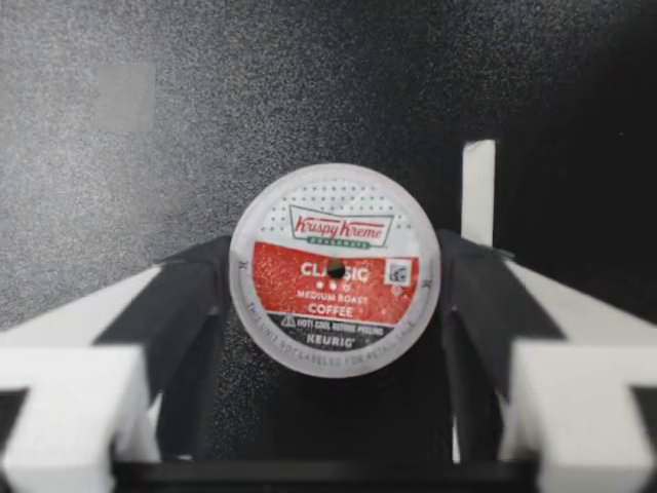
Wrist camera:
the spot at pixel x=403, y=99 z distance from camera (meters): 0.190
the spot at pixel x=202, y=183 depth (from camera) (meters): 0.191
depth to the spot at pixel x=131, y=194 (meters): 0.192
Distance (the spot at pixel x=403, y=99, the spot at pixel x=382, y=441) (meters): 0.099
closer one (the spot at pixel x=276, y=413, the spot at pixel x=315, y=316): spot at pixel x=315, y=316
